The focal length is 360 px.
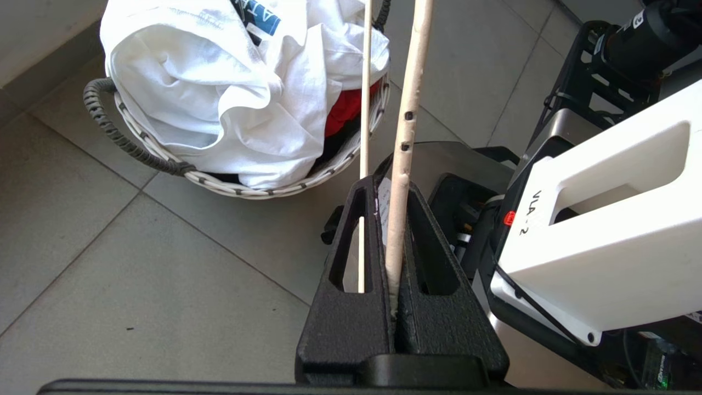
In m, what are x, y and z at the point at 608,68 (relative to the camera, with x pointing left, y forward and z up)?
(-0.405, 0.561, 0.208)

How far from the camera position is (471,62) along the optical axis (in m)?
1.08

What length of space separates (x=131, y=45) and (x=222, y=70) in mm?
86

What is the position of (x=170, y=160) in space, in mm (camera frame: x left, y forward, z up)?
(201, 395, 45)

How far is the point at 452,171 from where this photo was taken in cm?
64.2

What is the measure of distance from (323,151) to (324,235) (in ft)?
0.83

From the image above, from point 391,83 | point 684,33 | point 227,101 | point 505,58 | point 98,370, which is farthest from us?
point 505,58

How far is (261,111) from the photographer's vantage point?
397 millimetres

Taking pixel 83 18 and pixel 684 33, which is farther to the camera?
pixel 83 18

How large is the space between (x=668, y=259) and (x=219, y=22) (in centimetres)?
45.1

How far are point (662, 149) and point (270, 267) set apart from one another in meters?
0.63

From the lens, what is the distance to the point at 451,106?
39.65 inches

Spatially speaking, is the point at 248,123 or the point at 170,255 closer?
the point at 248,123

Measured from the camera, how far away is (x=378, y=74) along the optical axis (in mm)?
475

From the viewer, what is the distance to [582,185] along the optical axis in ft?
1.23

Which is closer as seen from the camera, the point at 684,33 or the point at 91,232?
the point at 684,33

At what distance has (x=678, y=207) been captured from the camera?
0.24 metres

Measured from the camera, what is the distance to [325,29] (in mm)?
427

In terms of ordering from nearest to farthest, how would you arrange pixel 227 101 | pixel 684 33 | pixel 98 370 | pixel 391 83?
pixel 227 101, pixel 684 33, pixel 98 370, pixel 391 83

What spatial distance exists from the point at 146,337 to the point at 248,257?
0.717 feet

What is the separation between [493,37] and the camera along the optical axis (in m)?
1.14

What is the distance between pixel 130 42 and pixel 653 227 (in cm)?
47.5

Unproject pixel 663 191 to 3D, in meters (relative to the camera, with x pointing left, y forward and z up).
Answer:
(-0.227, 0.259, 0.007)
